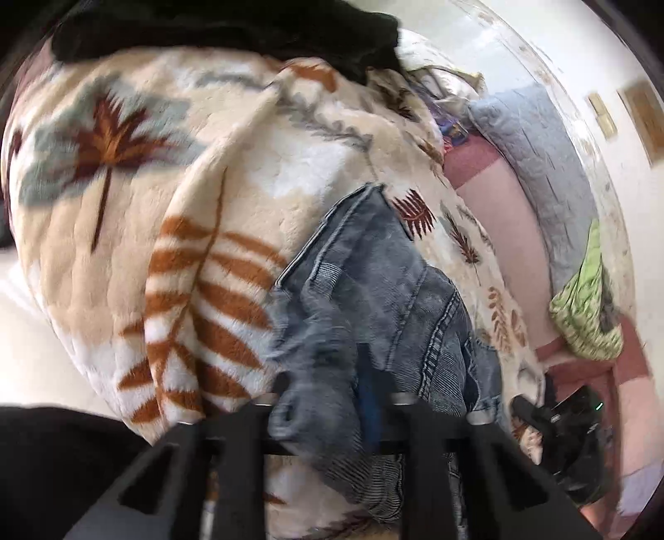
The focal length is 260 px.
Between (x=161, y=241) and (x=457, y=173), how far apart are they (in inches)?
26.43

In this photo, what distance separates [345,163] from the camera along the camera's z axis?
198 millimetres

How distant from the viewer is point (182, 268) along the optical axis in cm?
9.3

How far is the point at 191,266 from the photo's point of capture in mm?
99

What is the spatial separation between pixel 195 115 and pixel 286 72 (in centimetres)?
15.5

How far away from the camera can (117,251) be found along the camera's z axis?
8.3cm

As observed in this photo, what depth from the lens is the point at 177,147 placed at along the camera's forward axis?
11.1 centimetres

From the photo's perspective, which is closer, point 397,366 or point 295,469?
point 295,469

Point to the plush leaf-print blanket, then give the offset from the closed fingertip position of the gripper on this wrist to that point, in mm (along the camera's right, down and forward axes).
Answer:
(124, 207), offset (-98, -72, -43)

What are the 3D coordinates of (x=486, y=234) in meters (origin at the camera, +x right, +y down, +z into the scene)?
(0.401, -0.132, 0.560)

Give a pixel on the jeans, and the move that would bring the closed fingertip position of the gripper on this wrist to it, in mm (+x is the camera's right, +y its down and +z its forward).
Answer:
[373, 290], offset (24, -32, 9)

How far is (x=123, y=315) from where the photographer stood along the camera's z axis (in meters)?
0.081

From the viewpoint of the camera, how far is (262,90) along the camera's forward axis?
0.558 feet

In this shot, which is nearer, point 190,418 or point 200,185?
point 190,418

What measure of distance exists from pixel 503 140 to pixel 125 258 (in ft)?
2.441

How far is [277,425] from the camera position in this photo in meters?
0.070

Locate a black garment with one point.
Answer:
(228, 29)

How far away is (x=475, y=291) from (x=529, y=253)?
0.400 metres

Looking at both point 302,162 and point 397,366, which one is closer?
point 397,366

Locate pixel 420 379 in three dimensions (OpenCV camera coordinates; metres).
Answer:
(0.054, 0.057, 0.140)
